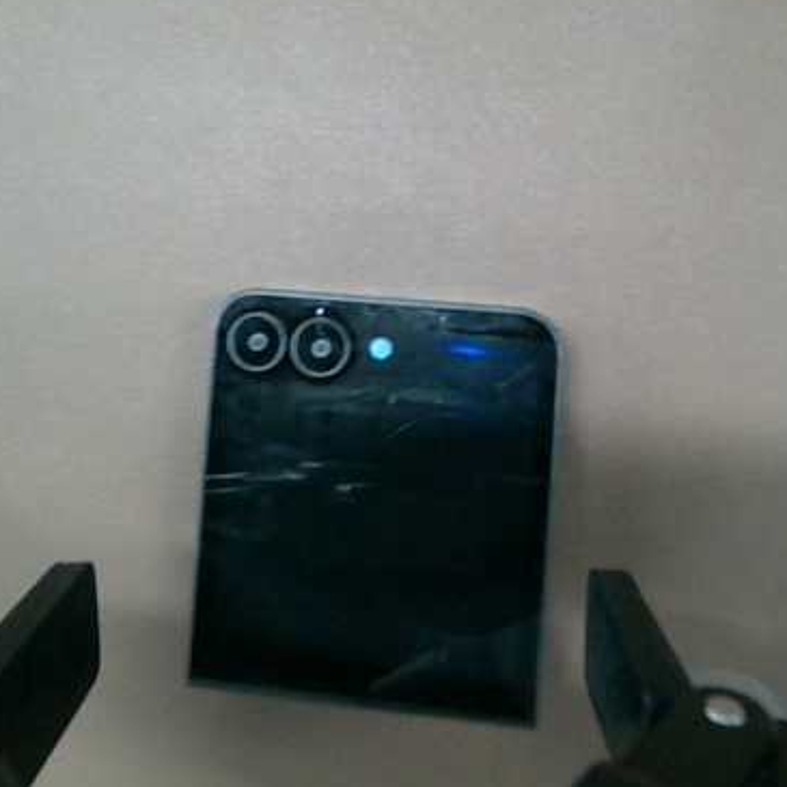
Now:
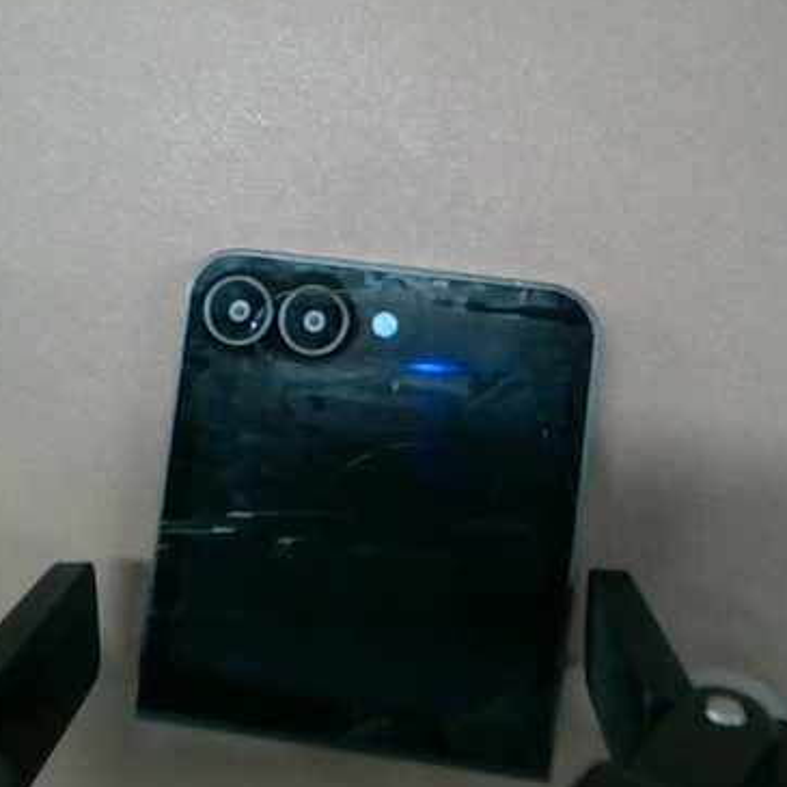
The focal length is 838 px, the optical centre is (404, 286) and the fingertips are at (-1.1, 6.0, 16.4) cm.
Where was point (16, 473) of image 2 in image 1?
[74, 484]
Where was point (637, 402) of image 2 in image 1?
[603, 403]
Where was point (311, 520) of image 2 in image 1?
[324, 517]
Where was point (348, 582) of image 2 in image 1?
[360, 566]
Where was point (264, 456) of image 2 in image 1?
[284, 463]
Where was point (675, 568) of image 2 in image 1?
[646, 545]
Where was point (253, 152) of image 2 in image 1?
[264, 201]
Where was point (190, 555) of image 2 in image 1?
[227, 548]
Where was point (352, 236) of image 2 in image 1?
[352, 271]
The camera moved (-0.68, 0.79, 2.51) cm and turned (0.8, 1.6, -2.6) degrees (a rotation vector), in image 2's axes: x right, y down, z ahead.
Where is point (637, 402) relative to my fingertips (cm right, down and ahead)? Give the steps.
In image 1: (603, 403)
Lens distortion: small
Corrected for the turn = (603, 403) rotated by (-0.8, -1.6, 2.6) degrees = (573, 423)
Parallax in x = 573 - 637 = -64 px
Pixels from centre = 573 - 404 = 169 px
Depth = (focal length * move right - pixels from centre * move ahead) / parallax = (838 * (-0.68) - 169 * 2.51) / (-64) = (-569.84 - 424.19) / (-64) = -994.03 / (-64) = 15.5 cm
Right of the camera = (x - centre x) * depth / focal length = (637 - 404) * 15.5 / 838 = 4.3 cm
Down from the camera = (y - centre y) * depth / focal length = (402 - 286) * 15.5 / 838 = 2.1 cm
From the fingertips = (right, down, depth) - fingertips = (4.3, 2.1, 15.5) - (-1.1, 6.0, 16.4) = (5.4, -3.9, -0.9) cm
If I closed now, would that point be between the fingertips? no
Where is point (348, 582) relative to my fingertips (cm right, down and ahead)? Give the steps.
In image 1: (360, 566)
Lens distortion: small
Corrected for the turn = (360, 566) rotated by (-0.8, -1.6, 2.6) degrees = (323, 577)
Parallax in x = 323 - 348 = -25 px
Pixels from centre = 323 - 404 = -81 px
Depth = (focal length * move right - pixels from centre * move ahead) / parallax = (838 * (-0.68) - (-81) * 2.51) / (-25) = (-569.84 - (-203.31)) / (-25) = -366.53 / (-25) = 14.7 cm
Right of the camera = (x - centre x) * depth / focal length = (348 - 404) * 14.7 / 838 = -1.0 cm
Down from the camera = (y - centre y) * depth / focal length = (582 - 286) * 14.7 / 838 = 5.2 cm
From the fingertips = (right, down, depth) - fingertips = (-1.0, 5.2, 14.7) - (-1.1, 6.0, 16.4) = (0.1, -0.8, -1.7) cm
If I closed now, would that point be between the fingertips? yes
